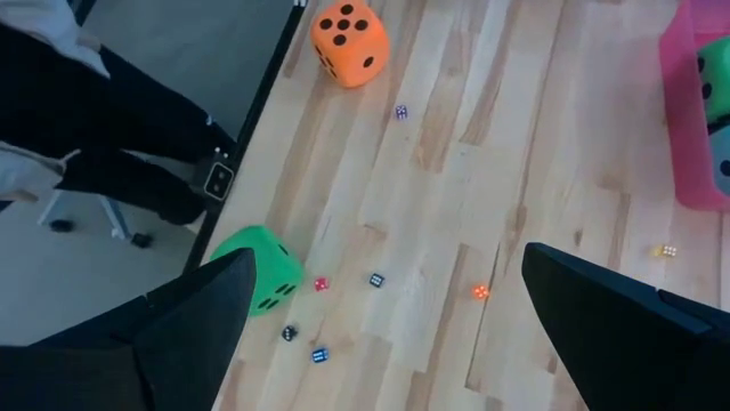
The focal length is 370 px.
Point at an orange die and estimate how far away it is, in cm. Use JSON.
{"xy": [348, 33], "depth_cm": 46.1}
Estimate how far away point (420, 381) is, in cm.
41.8
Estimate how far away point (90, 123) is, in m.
0.833
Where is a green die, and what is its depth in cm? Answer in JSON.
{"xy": [280, 270], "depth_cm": 42.1}
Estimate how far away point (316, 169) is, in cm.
50.7
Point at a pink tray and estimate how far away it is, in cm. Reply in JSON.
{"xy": [700, 23], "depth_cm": 44.8}
